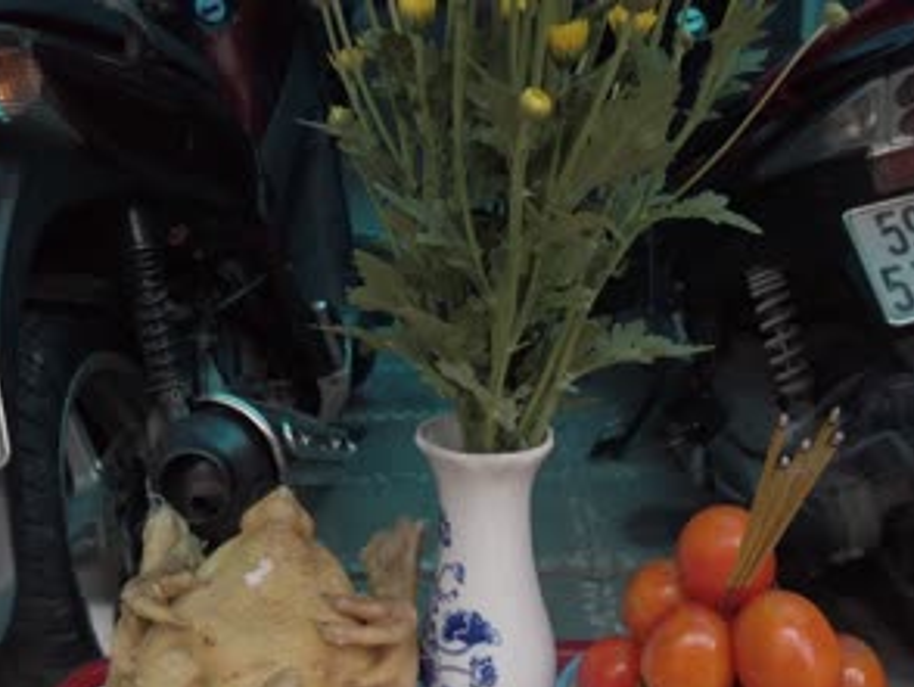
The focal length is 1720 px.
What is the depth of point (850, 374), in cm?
178.9
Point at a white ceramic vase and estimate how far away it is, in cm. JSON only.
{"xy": [486, 598], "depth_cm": 117.8}
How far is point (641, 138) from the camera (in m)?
1.050
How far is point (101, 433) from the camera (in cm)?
180.9
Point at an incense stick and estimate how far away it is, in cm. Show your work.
Position in the image: (781, 492)
Endpoints: (729, 598), (834, 408)
Span in the image = √((834 − 729)² + (598 − 408)²) = 217 px
True span ≈ 13.9 cm
Depth = focal length × true span / span in the image = 1720 × 13.9 / 217 = 110.2 cm
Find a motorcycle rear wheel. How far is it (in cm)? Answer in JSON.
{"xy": [66, 505], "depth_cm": 166.2}
